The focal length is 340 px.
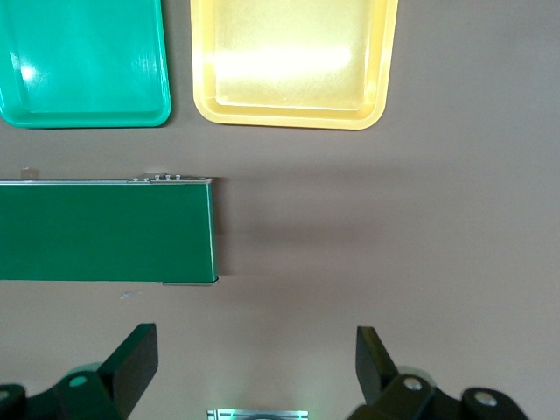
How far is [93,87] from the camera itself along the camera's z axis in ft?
1.61

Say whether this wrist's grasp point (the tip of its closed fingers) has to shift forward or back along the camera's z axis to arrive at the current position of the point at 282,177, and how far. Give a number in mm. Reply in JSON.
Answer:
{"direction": "forward", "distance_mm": 359}

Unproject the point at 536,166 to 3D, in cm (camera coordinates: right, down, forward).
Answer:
(38.4, -6.8, 50.5)

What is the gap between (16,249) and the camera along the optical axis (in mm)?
495

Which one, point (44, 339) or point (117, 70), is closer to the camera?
point (117, 70)

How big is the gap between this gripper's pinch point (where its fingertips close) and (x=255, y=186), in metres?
0.38

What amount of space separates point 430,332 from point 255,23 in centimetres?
57.5

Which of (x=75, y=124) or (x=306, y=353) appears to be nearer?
(x=75, y=124)

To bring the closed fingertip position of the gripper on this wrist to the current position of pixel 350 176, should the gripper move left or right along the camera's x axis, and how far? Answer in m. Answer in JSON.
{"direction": "right", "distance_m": 0.115}

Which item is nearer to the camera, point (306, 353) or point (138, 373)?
point (138, 373)

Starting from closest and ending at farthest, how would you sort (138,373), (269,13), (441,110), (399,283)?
(138,373)
(269,13)
(441,110)
(399,283)

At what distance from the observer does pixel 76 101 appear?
498 millimetres

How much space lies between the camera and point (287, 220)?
0.54 metres

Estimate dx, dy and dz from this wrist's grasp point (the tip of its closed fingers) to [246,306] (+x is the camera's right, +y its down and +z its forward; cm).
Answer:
(-5.2, 10.6, 42.8)

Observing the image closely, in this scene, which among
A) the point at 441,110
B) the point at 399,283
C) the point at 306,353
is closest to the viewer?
the point at 441,110

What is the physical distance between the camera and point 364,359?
0.432 feet

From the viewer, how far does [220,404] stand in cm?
65.8

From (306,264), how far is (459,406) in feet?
1.53

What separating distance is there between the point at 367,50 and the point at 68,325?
0.69m

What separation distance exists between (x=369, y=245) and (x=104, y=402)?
0.49 meters

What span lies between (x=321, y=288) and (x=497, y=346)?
336 millimetres

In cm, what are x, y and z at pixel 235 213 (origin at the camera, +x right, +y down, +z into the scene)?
(-7.4, 0.2, 54.2)

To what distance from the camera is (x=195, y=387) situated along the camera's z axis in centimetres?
64.8

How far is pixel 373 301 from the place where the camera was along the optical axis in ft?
1.90

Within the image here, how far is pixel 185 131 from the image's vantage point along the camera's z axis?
0.51 meters

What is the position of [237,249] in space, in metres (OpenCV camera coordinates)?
(-0.074, 0.063, 0.561)

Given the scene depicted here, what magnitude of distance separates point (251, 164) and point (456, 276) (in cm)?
38.6
